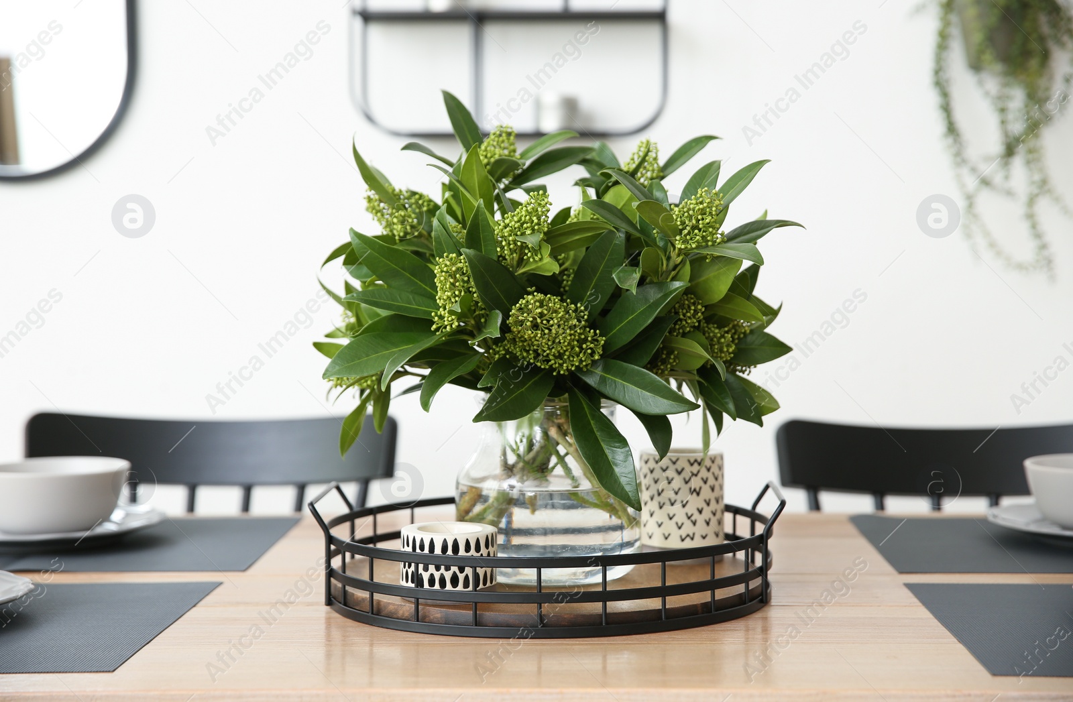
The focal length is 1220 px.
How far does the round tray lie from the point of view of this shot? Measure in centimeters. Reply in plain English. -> It's about 89.9 cm away.
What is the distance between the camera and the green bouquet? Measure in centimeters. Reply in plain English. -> The camera is 93.6 cm from the green bouquet.
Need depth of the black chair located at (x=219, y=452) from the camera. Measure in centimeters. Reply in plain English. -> Around 160.4 cm.
